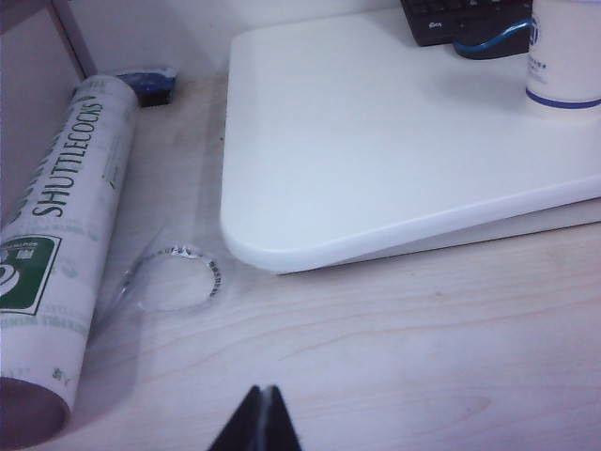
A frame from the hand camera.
Input: In three-dimensional space, how far apart are the surface at (524, 411) and the surface at (375, 305)?
(1) 2.3 centimeters
(2) 19.8 centimeters
(3) 9.7 centimeters
(4) 4.7 centimeters
Output: 3
Input: Determine the distance from the surface at (112, 170) to the surface at (143, 381).
(1) 29.9 centimeters
(2) 18.8 centimeters
(3) 11.8 centimeters
Output: 2
Input: Tell me the distance from the camera to the surface at (21, 53).
(1) 26.7 centimeters
(2) 15.5 centimeters
(3) 46.1 centimeters
Output: 3
